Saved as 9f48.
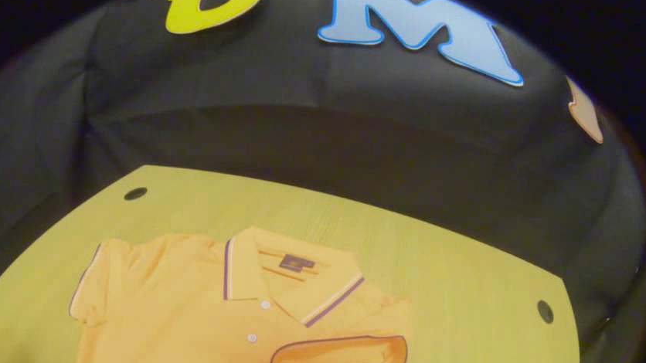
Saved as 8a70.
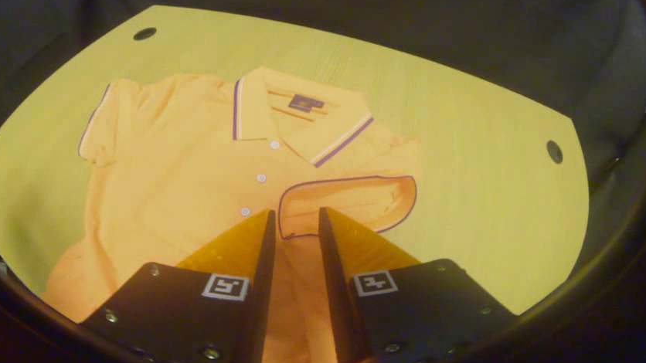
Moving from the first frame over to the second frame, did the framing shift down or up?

Down.

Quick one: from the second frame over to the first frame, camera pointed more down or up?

Up.

